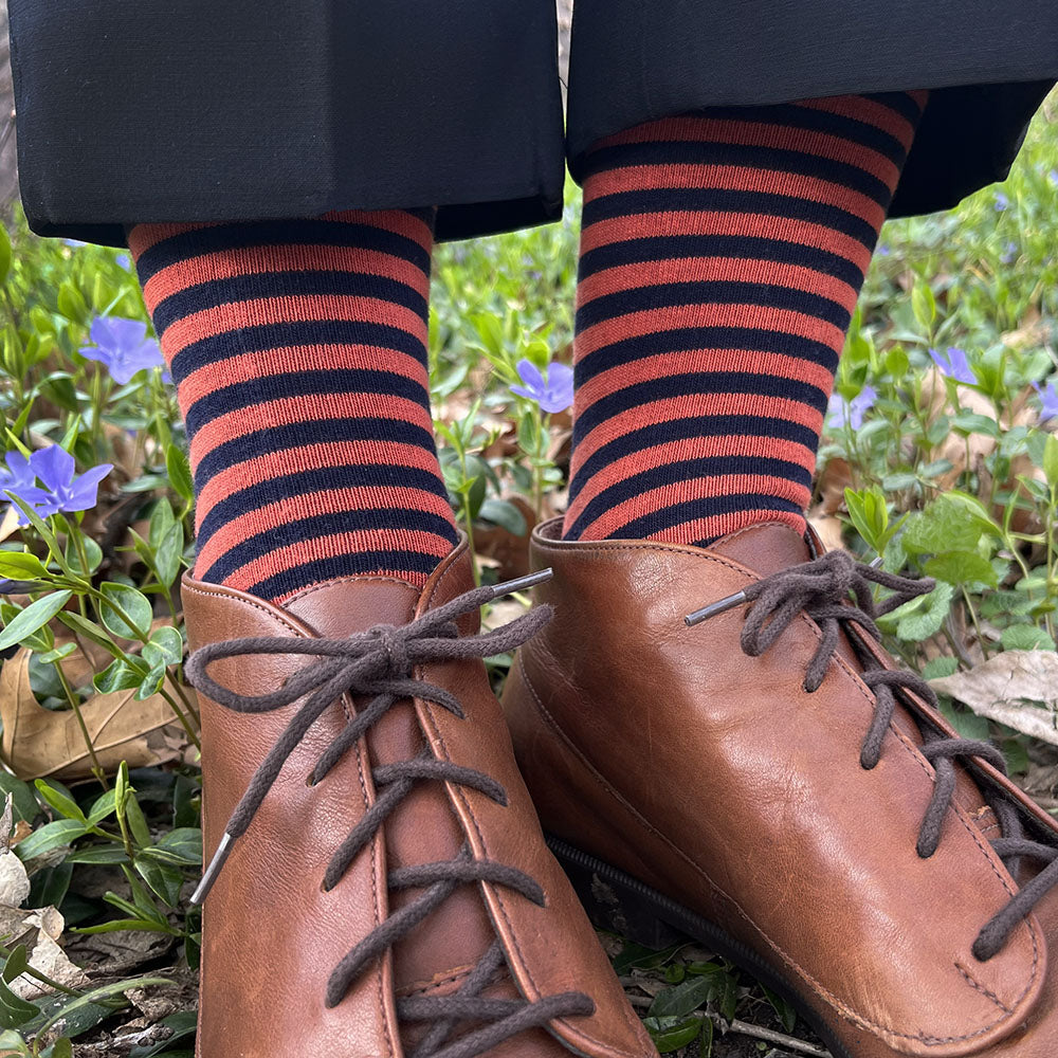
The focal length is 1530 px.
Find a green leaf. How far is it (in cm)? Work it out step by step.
Pixel: (99, 996)
Edges: (37, 1029), (166, 978)
Size in the image = √((166 − 37)² + (1029 − 978)²) = 139 px
True size ≈ 4.2 cm
Depth = focal length × true size / size in the image = 1530 × 4.2 / 139 = 46.2 cm
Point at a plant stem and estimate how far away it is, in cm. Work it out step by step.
Pixel: (81, 726)
Edges: (57, 661), (106, 789)
Size in the image = √((106 − 57)² + (789 − 661)²) = 137 px
True size ≈ 4.9 cm
Depth = focal length × true size / size in the image = 1530 × 4.9 / 137 = 54.7 cm
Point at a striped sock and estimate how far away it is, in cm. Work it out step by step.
Pixel: (719, 308)
Edges: (634, 536), (805, 102)
Size in the image = √((805 − 634)² + (536 − 102)²) = 466 px
True size ≈ 15.7 cm
Depth = focal length × true size / size in the image = 1530 × 15.7 / 466 = 51.5 cm
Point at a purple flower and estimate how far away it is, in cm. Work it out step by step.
Pixel: (65, 481)
Edges: (30, 464), (95, 496)
Size in the image = √((95 − 30)² + (496 − 464)²) = 72 px
True size ≈ 2.5 cm
Depth = focal length × true size / size in the image = 1530 × 2.5 / 72 = 53.1 cm
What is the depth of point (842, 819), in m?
0.448
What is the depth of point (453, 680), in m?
0.457
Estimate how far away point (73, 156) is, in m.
0.446
